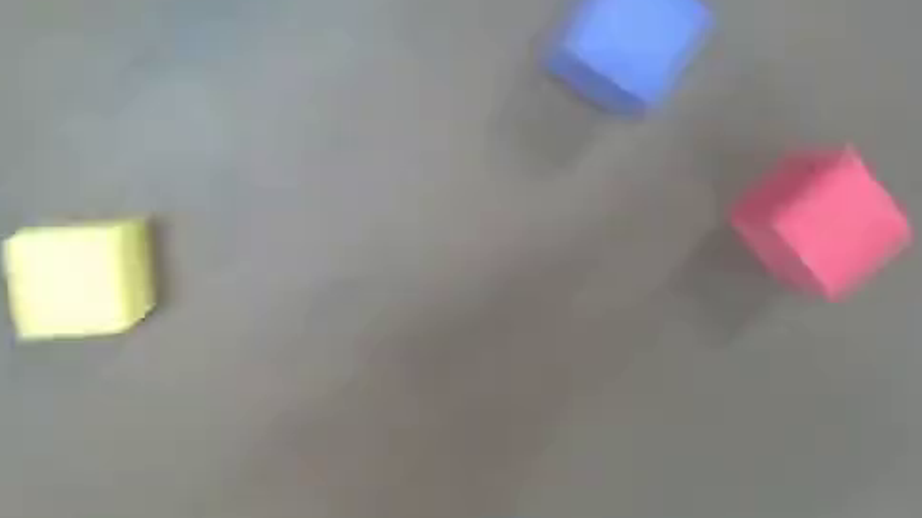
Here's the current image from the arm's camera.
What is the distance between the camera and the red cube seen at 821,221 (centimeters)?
41.9

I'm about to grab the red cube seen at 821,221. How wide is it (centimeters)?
7.9

